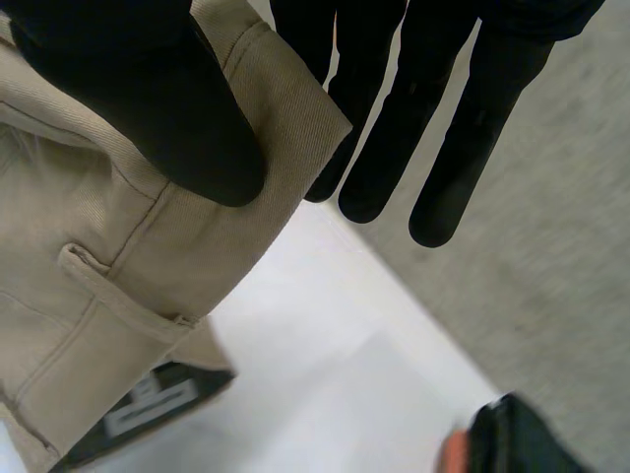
**Question:** Tell me the distance from the viewpoint to the spot at pixel (497, 170).
A) 0.944 m
B) 0.640 m
**Answer:** B) 0.640 m

**Question:** Which one is closer up, the spot at pixel (345, 335) or the spot at pixel (125, 422)?
A) the spot at pixel (125, 422)
B) the spot at pixel (345, 335)
**Answer:** A) the spot at pixel (125, 422)

**Question:** How far away from the viewer does the spot at pixel (391, 279) sit?
A) 2.542 m
B) 0.738 m
C) 1.370 m
D) 0.398 m
**Answer:** B) 0.738 m

**Question:** Say the depth of the spot at pixel (189, 405).
A) 0.070 m
B) 0.679 m
C) 0.319 m
D) 0.149 m
**Answer:** C) 0.319 m

**Question:** please estimate depth for the spot at pixel (439, 251)
A) 0.437 m
B) 0.708 m
**Answer:** B) 0.708 m

**Question:** What depth does the camera see the spot at pixel (486, 449) at?
A) 1.123 m
B) 0.660 m
C) 0.388 m
D) 0.228 m
**Answer:** C) 0.388 m

